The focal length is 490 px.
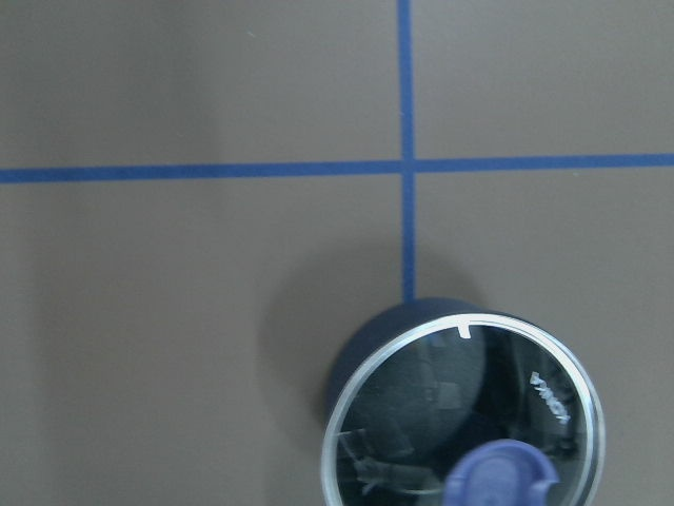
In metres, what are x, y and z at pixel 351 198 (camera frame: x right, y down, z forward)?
(0.010, -0.042, 0.361)

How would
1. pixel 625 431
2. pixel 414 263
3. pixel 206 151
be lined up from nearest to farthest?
pixel 206 151 → pixel 414 263 → pixel 625 431

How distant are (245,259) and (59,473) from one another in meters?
0.208

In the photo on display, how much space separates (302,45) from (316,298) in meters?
0.182

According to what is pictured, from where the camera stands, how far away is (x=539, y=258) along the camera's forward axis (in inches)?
14.98

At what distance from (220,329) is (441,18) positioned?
278mm

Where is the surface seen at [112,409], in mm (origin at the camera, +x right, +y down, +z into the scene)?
(-164, 113, 357)

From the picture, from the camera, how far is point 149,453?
0.362m

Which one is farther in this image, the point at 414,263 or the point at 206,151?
the point at 414,263

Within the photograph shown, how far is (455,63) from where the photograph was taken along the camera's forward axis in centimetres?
35.9

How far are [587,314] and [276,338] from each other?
0.246 m

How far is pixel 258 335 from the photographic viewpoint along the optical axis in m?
0.363

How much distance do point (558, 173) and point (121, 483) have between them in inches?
15.91

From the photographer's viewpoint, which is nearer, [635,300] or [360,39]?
[360,39]

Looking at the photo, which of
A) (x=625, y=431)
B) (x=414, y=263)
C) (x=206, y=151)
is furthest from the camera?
(x=625, y=431)

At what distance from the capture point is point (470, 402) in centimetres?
38.0

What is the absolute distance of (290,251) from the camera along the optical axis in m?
0.360

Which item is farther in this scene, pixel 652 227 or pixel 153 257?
pixel 652 227

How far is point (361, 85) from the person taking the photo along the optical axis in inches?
13.92

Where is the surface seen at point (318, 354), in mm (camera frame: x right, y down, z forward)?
(-14, 75, 369)

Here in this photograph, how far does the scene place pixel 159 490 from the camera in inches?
14.41

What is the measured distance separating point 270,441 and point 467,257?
20.5 centimetres

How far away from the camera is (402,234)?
36.7 centimetres
